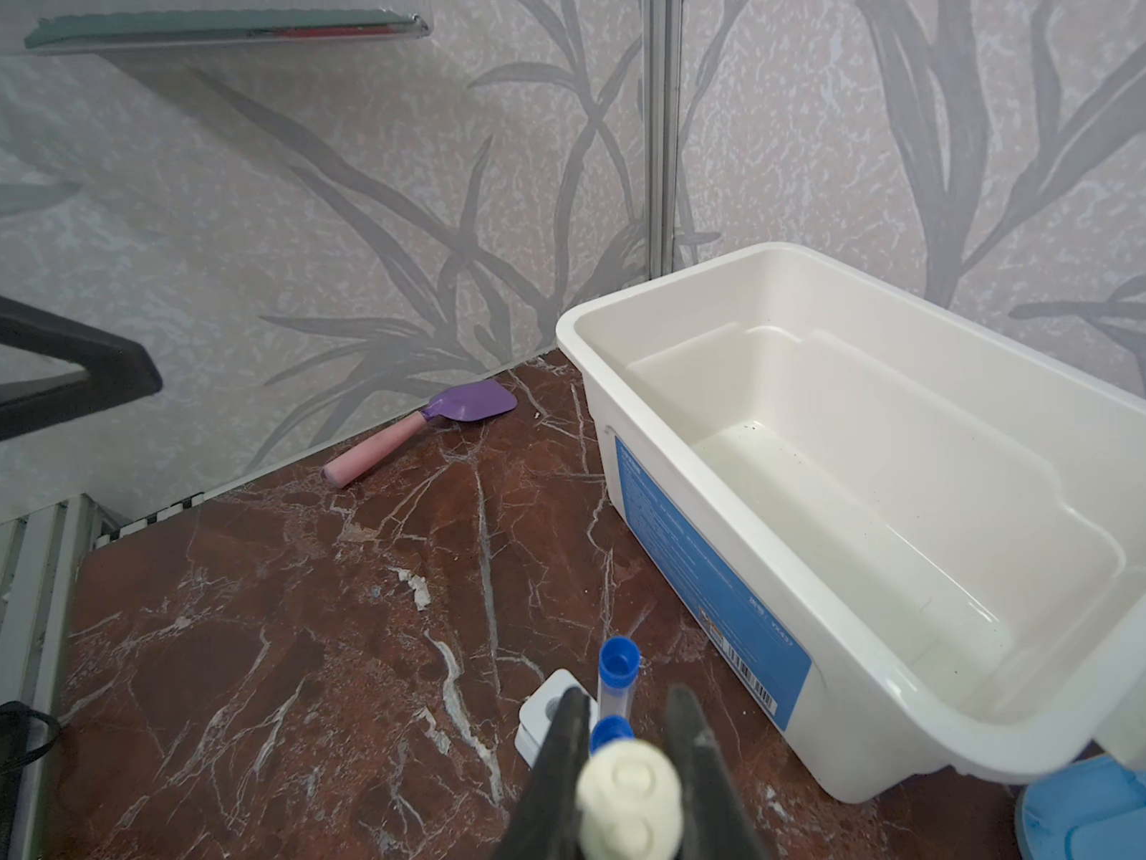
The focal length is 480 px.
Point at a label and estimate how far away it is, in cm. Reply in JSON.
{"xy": [770, 661], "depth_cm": 26.7}
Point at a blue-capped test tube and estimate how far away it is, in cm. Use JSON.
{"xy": [622, 661], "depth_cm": 18.4}
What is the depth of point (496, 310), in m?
0.655
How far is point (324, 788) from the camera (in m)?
0.301
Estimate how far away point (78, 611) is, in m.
0.394
